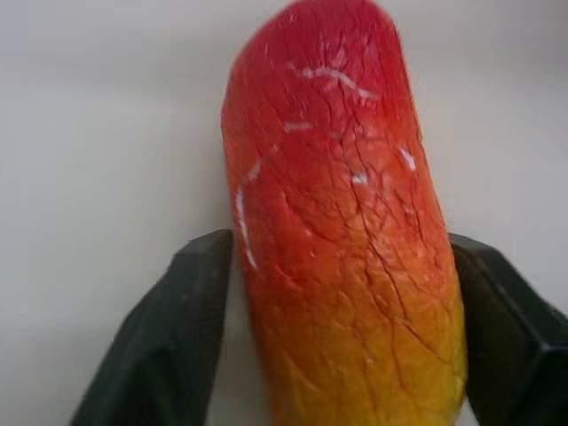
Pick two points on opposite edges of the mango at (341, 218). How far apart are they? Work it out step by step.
Real size: about 4.2 cm
Edges: (236, 237), (438, 201)
Size in the image = sqrt((438 - 236)^2 + (237 - 201)^2) = 205 px
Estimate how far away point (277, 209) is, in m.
0.068
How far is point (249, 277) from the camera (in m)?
0.071
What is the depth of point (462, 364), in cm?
6.7
